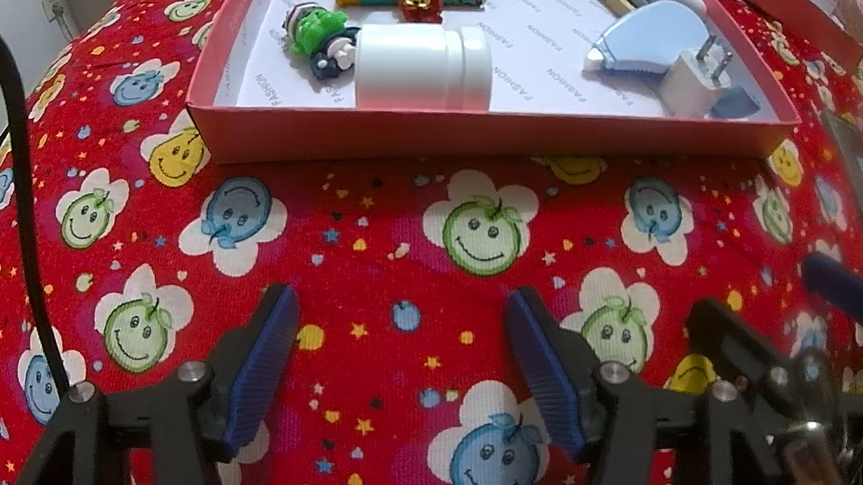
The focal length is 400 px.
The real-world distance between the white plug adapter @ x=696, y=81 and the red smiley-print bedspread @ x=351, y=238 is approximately 164 mm.
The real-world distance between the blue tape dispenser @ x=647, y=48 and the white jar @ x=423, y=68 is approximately 124 mm.
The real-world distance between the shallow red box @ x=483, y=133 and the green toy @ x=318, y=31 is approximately 86 mm.
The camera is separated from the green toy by 161 mm.
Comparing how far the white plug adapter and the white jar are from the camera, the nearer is the white jar.
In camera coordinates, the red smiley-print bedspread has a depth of 131 mm.
